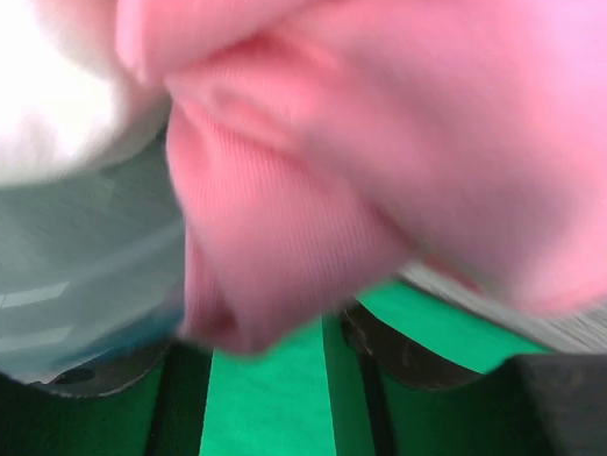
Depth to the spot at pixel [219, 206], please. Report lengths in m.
0.087
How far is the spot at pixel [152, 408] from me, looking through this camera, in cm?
7.0
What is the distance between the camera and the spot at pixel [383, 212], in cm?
8.7
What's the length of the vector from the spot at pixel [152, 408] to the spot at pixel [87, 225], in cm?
9.6
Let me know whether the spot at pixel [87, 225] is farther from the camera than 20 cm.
No
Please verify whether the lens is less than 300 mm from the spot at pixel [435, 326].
Yes
